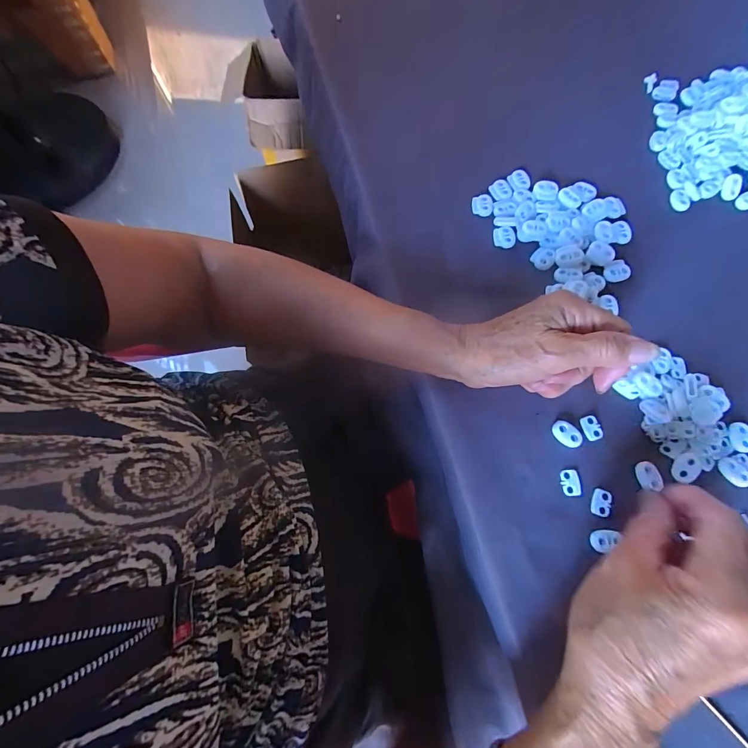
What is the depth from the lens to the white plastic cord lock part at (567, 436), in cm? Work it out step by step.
Opposite edges: (554, 423), (580, 445)
Actual size across the view: about 2.6 cm
Apparent size = sqrt((580 - 554)^2 + (445 - 423)^2) = 34 px
Focal length: about 370 px
Distance from the camera = focal length * actual size / apparent size = 370 * 2.6 / 34 = 28.3 cm
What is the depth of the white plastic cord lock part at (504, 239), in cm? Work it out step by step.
Opposite edges: (492, 237), (516, 237)
Actual size across the view: about 2.2 cm
Apparent size = 516 - 492 = 24 px
Distance from the camera = focal length * actual size / apparent size = 370 * 2.2 / 24 = 33.9 cm
